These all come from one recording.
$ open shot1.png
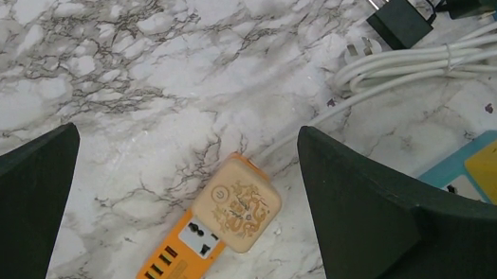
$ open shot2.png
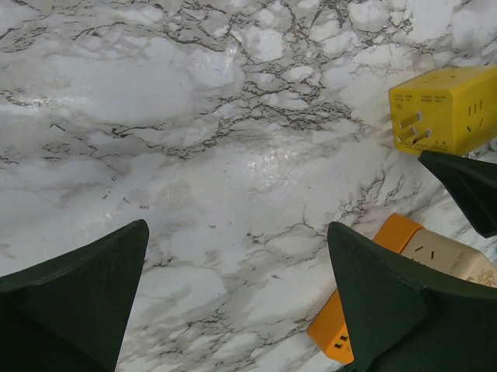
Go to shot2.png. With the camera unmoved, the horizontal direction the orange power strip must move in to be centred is left.
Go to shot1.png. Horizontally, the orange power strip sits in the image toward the left.
